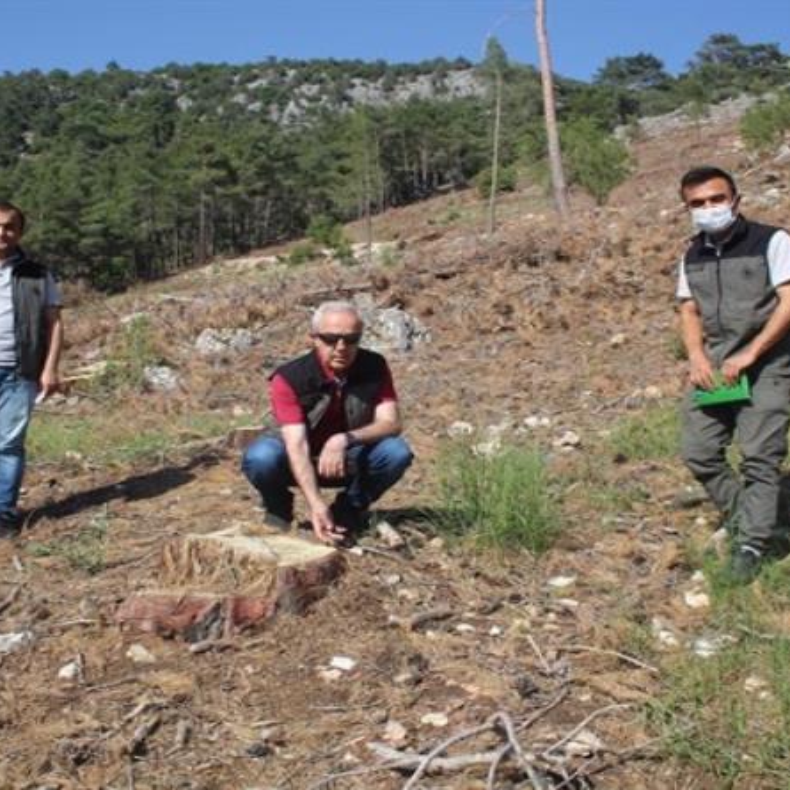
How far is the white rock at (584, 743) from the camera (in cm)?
231.1
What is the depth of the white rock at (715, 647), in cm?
284.9
